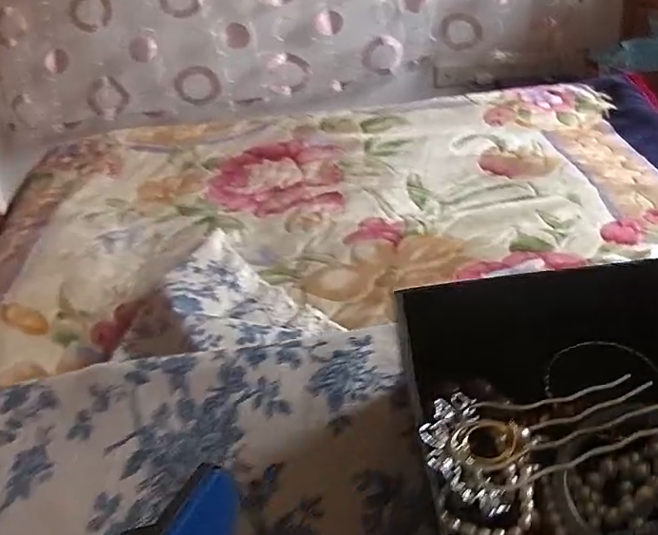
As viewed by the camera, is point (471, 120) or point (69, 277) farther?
point (471, 120)

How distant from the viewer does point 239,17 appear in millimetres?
1835

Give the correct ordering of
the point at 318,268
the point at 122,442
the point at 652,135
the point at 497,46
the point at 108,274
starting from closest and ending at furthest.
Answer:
the point at 122,442, the point at 318,268, the point at 108,274, the point at 652,135, the point at 497,46

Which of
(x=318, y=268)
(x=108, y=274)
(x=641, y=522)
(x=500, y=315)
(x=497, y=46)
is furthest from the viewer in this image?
(x=497, y=46)

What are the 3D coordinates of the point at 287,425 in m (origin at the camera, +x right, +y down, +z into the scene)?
(-0.021, 0.072, 0.264)

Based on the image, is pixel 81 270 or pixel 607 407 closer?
pixel 607 407

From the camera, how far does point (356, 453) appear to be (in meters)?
0.245

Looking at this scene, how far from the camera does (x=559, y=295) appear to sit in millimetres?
240

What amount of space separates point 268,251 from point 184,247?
14.9cm

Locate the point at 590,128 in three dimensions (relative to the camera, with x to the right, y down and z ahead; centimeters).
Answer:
(55.1, -31.0, 115.0)

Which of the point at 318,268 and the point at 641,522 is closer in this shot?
the point at 641,522

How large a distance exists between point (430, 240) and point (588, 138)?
519 mm

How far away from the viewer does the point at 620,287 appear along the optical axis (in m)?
0.238

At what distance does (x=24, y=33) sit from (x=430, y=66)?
148.4 cm

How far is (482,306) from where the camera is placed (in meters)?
0.241

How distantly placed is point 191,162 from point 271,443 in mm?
1038

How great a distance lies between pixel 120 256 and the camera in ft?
3.088

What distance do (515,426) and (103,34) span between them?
6.572 feet

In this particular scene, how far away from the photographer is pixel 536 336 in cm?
24.9

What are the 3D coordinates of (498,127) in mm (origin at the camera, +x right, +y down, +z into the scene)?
(350, -299, 1176)

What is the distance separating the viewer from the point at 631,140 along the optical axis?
3.603ft

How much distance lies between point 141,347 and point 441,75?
1.666 m

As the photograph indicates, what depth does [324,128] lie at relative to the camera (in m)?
1.259
